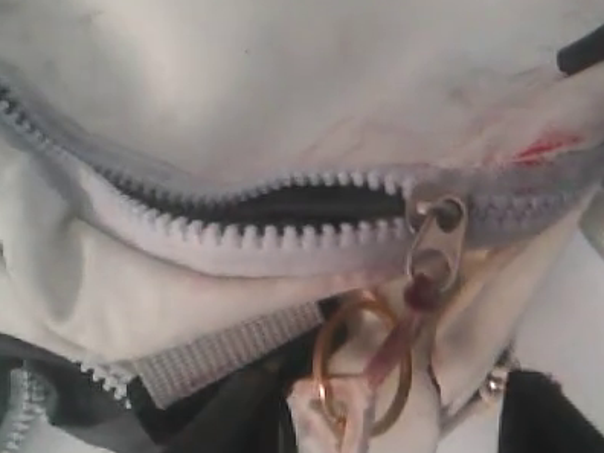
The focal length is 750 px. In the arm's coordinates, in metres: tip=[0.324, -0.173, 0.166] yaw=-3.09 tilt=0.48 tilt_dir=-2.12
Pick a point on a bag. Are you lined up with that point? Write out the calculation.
Bag: at (37, 212)
Where the gripper would land: (264, 313)
Error right in the image ~ -0.059 m
Error up in the image ~ 0.033 m
Image right, in the arm's axes = (cos(yaw), sin(yaw)) = (cos(-3.09), sin(-3.09)) = (-0.999, -0.052)
Image up, in the arm's axes = (-sin(yaw), cos(yaw)) = (0.052, -0.999)
Move = error right * image right + error up * image up = -0.059 * (-0.999, -0.052) + 0.033 * (0.052, -0.999) = (0.061, -0.030) m
Target = tip + move = (0.324, -0.173) + (0.061, -0.030) = (0.385, -0.203) m
Distance to move = sqrt(0.061**2 + (-0.030)**2) = 0.068 m
Lined up (within 0.02 m)? 0.068 >= 0.02, so no
